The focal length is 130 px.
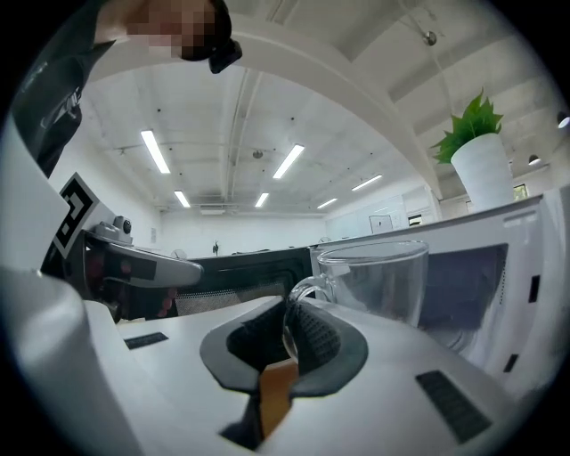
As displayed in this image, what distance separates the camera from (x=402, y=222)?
4.534 m

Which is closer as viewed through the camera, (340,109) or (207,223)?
(340,109)

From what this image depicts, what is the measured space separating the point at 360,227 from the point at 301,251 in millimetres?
6641

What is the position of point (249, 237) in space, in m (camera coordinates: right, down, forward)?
(-1.810, 0.373, 6.247)

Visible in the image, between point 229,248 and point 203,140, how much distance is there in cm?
450.6

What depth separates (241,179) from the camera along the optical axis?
4.750m

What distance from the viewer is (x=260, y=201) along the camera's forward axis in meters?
5.132

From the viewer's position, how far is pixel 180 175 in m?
3.487

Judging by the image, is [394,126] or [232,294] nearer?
[232,294]

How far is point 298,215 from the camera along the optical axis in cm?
711.6

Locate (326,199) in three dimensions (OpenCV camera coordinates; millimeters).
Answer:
(2084, -1608, 7099)

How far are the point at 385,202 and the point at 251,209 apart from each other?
6194mm

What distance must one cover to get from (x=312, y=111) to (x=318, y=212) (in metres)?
5.340

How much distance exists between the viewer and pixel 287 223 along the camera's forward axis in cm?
686.2

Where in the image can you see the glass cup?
[378, 280]

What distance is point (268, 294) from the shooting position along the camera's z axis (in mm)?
258

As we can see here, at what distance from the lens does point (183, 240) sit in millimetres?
5203

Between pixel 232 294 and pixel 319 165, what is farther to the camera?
pixel 319 165
